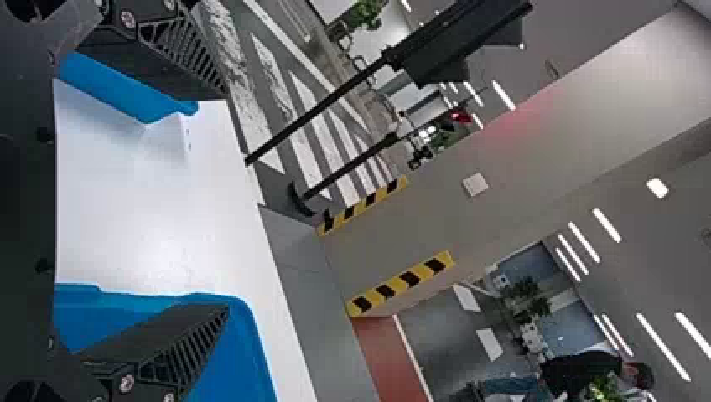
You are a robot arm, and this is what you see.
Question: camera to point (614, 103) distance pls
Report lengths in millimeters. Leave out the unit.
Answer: 2111

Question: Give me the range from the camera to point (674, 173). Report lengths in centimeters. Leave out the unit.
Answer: 318.0

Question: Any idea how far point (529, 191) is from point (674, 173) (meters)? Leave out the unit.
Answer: 2.031

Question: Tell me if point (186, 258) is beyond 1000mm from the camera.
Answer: No.

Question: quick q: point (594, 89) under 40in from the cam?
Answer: No.

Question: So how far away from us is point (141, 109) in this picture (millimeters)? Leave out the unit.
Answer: 502

